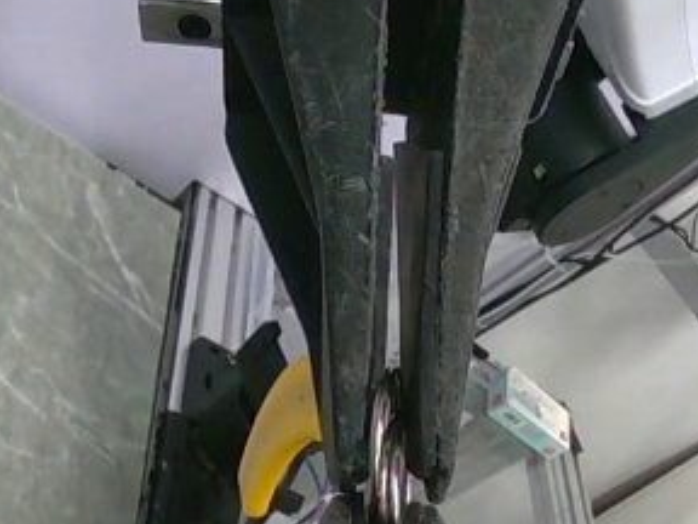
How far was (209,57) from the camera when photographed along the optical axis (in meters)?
0.832

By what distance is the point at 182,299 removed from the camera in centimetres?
80.3

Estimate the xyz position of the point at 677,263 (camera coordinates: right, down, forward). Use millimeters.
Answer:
(328, 2, 942)

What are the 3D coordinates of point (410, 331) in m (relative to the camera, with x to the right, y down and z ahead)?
(0.009, 0.010, 0.134)

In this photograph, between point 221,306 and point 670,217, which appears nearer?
point 221,306

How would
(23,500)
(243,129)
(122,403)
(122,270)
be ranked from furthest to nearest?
(122,270) > (122,403) > (23,500) > (243,129)

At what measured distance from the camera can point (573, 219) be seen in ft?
1.487

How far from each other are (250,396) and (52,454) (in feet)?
0.447

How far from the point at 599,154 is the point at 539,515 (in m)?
0.710

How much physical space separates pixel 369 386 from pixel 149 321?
0.649m

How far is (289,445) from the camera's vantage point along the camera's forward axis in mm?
205

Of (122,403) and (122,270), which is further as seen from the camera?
(122,270)

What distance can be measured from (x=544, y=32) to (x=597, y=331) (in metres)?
1.171

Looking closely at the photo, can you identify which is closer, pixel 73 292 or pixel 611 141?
pixel 611 141

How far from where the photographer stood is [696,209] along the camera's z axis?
2.978 feet

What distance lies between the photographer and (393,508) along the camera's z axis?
13.0 centimetres

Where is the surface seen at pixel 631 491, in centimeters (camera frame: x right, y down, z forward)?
(48.3, 39.0, 156.6)

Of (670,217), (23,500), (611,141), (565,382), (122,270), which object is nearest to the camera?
(611,141)

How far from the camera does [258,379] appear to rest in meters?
0.648

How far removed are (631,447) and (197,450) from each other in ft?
3.150

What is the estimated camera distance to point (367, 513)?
0.423ft

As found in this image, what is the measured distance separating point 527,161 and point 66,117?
0.534 metres

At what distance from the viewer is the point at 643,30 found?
369 mm
